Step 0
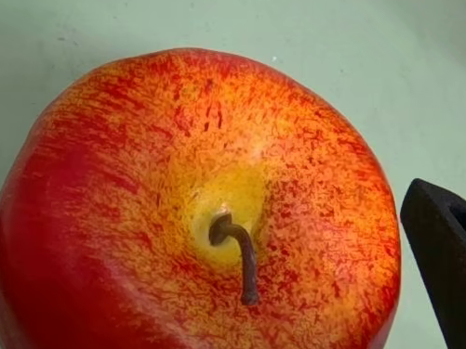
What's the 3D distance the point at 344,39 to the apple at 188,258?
~12.9 centimetres
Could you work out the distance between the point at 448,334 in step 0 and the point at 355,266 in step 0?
~2.1 centimetres
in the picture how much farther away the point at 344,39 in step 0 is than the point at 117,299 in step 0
~11.7 centimetres
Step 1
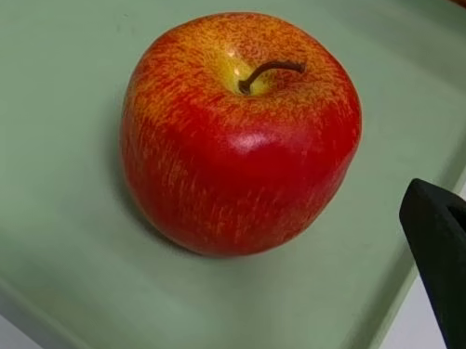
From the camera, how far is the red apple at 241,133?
~17.5 centimetres
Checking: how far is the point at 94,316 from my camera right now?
~20.1 centimetres
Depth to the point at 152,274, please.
~21.7 centimetres
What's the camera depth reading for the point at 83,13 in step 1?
~28.8 centimetres
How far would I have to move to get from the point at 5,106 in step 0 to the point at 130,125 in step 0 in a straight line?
~7.6 centimetres
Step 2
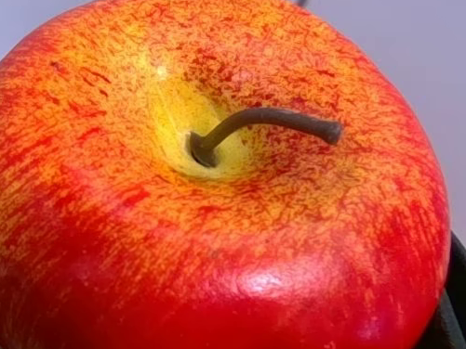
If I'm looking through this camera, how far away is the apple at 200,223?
~7.2 centimetres
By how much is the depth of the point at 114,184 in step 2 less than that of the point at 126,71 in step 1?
19.9 centimetres
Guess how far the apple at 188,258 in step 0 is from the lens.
~9.2 centimetres
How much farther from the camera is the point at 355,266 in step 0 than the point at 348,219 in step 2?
2.4 centimetres
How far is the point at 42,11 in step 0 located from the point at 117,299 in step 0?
~11.1 centimetres
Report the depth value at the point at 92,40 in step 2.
~8.8 centimetres
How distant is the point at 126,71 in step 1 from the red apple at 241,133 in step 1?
~11.5 centimetres
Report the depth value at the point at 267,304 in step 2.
~6.9 centimetres
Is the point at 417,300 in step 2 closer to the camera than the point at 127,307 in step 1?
yes
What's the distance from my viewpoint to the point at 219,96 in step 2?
~9.1 centimetres
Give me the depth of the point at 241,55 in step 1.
~20.1 centimetres
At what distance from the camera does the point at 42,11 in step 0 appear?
~16.7 centimetres
